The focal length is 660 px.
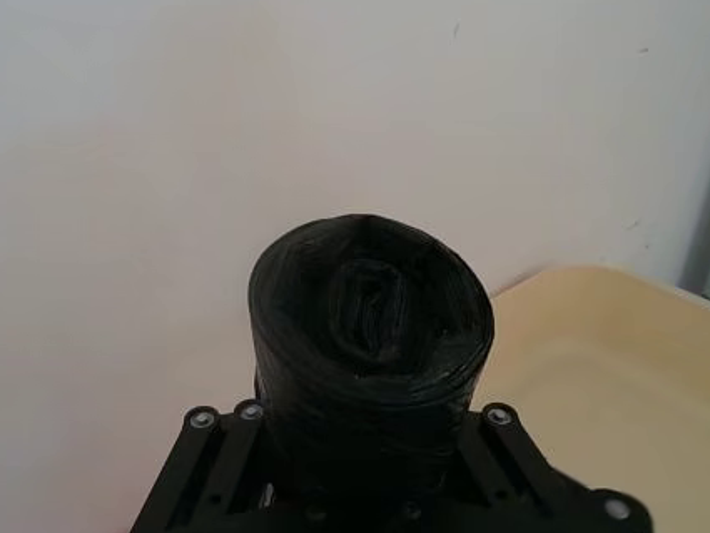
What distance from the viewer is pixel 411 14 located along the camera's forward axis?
332mm

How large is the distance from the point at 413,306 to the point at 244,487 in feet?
0.158

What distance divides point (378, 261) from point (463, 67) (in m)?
0.278

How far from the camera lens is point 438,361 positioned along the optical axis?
0.363ft

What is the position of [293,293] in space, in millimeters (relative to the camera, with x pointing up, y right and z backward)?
(-5, -11, -117)

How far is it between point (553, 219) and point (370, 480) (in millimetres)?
461

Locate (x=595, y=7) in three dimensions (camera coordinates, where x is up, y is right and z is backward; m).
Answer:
(0.172, 0.160, -0.451)

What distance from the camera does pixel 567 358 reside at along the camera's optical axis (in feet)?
1.822

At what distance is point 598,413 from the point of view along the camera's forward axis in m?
0.514

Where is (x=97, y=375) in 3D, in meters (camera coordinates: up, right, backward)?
(-0.049, -0.115, -0.287)

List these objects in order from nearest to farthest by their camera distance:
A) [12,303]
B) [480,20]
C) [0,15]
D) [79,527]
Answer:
[0,15], [12,303], [79,527], [480,20]

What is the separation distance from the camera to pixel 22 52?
8.45 inches

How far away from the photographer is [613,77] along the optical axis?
512 millimetres

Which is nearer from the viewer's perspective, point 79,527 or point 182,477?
point 182,477

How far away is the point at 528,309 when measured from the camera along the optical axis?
20.94 inches

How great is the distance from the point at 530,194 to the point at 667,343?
6.66 inches

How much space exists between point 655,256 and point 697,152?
0.119 m

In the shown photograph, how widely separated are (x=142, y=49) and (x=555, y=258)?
0.417 meters

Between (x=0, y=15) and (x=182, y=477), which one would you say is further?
(x=0, y=15)

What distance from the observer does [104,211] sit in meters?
0.258

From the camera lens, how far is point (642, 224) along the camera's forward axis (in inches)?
27.04

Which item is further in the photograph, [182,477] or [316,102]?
[316,102]

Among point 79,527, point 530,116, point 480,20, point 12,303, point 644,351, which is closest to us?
point 12,303
